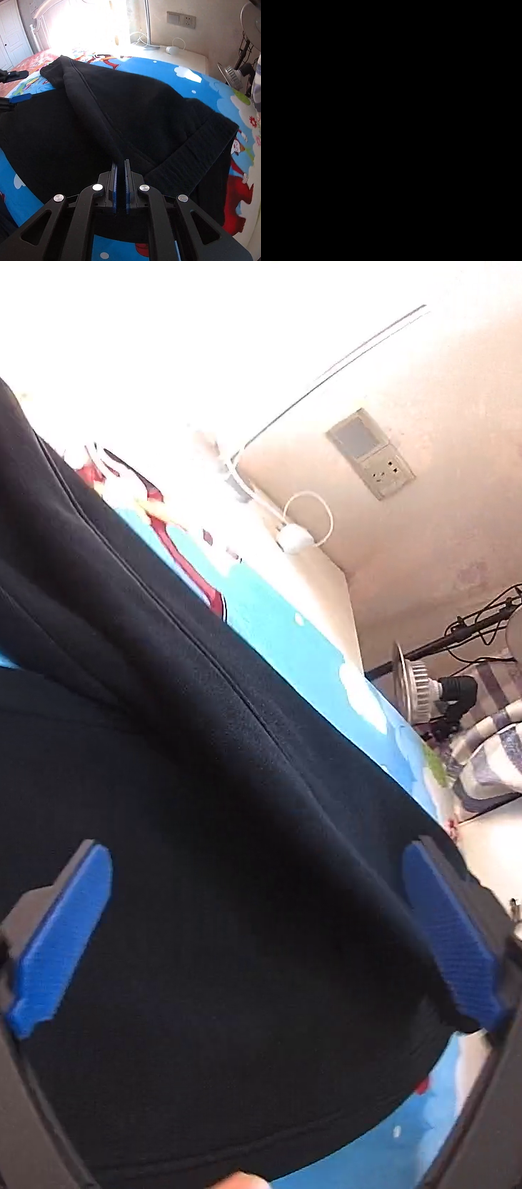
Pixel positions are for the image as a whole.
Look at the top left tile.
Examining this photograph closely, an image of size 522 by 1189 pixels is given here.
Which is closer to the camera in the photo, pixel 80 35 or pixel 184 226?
pixel 184 226

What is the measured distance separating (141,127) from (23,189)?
250 mm

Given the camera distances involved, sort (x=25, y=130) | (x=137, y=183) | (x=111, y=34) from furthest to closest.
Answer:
(x=111, y=34) > (x=25, y=130) > (x=137, y=183)

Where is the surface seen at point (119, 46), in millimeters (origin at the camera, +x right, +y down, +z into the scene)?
(-62, -561, 679)

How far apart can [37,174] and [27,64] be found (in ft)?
4.84

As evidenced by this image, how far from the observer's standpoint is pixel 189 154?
14.2cm

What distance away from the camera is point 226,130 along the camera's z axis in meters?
0.15

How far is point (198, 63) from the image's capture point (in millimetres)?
466

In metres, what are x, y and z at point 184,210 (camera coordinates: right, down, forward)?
(0.031, 0.044, 0.054)

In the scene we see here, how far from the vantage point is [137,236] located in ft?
0.32

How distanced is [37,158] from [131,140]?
17.8 centimetres

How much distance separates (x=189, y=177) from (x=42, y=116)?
31.1cm

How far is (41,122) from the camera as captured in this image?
227mm

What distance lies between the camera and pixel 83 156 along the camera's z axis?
0.550 ft

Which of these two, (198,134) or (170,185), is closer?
(170,185)

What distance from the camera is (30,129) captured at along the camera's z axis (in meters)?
0.22

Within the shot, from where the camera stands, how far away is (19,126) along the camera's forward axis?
223 millimetres
